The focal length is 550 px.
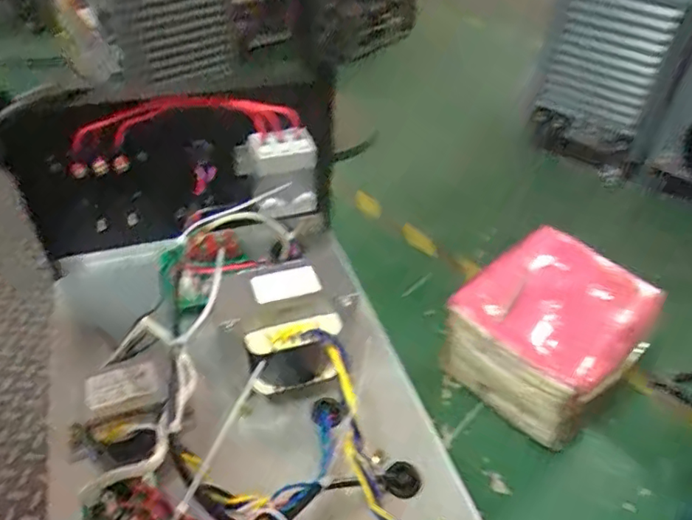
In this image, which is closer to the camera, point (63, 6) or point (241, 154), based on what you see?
point (241, 154)

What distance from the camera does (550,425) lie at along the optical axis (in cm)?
87.4

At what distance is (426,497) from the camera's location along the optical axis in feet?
1.42

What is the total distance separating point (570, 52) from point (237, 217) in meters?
1.23

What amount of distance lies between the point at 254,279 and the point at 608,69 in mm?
1227

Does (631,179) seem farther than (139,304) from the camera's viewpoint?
Yes

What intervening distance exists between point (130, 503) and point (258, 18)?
1.93 metres

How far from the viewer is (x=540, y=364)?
0.85 metres

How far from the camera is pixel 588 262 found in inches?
38.51

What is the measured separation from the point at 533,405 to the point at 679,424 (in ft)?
0.91

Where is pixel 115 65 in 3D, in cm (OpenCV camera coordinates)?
(-65.1, -54.9, 155.3)

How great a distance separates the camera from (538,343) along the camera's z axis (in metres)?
0.88

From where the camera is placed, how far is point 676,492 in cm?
82.8

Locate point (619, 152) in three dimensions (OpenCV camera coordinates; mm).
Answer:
(696, -273, 1400)

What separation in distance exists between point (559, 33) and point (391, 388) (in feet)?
4.10

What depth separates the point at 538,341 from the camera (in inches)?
34.76

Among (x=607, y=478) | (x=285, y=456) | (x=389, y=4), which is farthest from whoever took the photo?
(x=389, y=4)

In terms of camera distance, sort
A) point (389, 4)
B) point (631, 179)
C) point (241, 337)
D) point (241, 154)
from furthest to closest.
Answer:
point (389, 4), point (631, 179), point (241, 154), point (241, 337)

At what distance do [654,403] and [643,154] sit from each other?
2.269ft

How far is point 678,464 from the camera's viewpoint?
84.9cm

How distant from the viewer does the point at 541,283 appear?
95.0 centimetres

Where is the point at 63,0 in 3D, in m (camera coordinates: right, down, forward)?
(-0.783, -0.720, 1.526)
